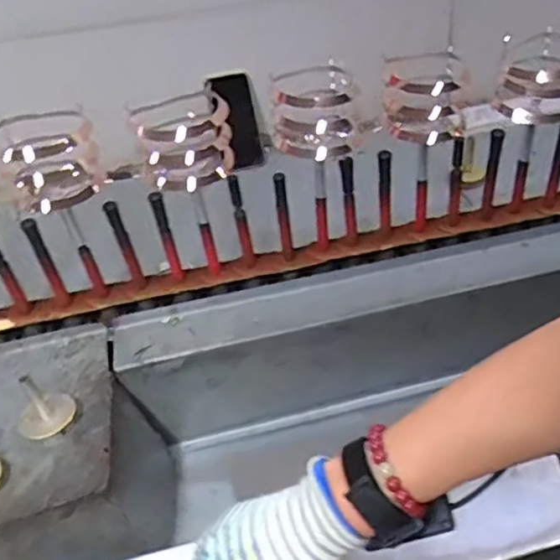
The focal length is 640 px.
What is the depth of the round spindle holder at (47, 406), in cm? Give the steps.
Opposite edges: (30, 376), (30, 439)
True size ≈ 7.3 cm
Size in pixels = 439 - 376 = 63 px
Distance = focal length · true size / size in pixels = 640 · 7.3 / 63 = 74.2 cm
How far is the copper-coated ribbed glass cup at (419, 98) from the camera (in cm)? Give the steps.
Opposite edges: (426, 53), (426, 145)
True size ≈ 11.4 cm
Size in pixels = 145 - 53 = 92 px
Distance = focal length · true size / size in pixels = 640 · 11.4 / 92 = 79.3 cm
